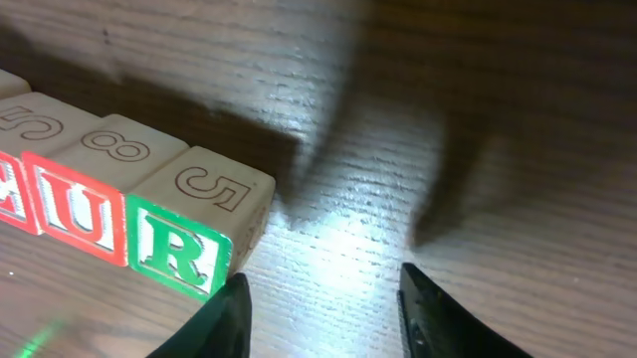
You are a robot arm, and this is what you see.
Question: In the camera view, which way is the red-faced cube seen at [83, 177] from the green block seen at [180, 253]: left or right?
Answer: left

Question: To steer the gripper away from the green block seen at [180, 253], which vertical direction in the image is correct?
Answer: down

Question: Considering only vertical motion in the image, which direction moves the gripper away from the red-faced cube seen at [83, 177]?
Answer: down

